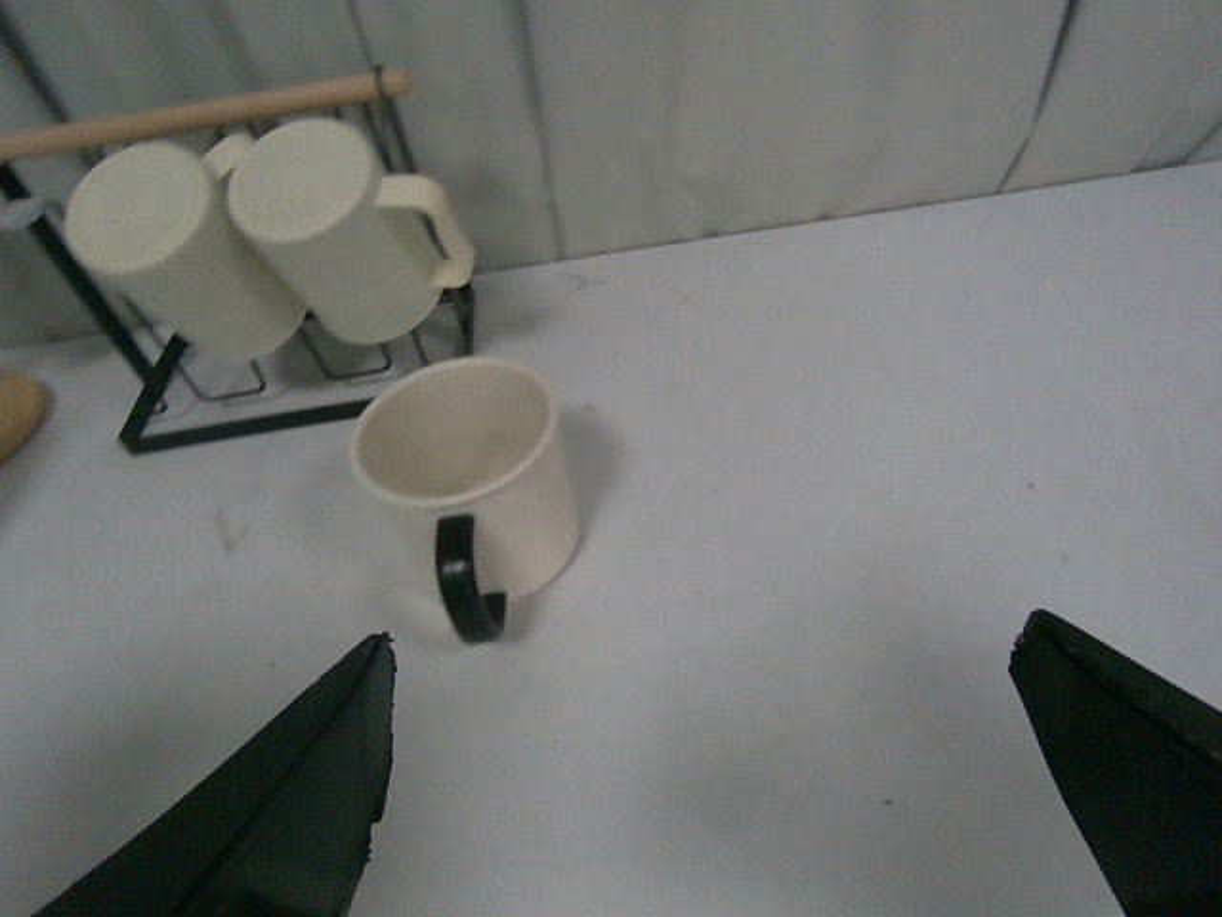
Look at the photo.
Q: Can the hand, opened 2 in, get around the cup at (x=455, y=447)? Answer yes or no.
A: No.
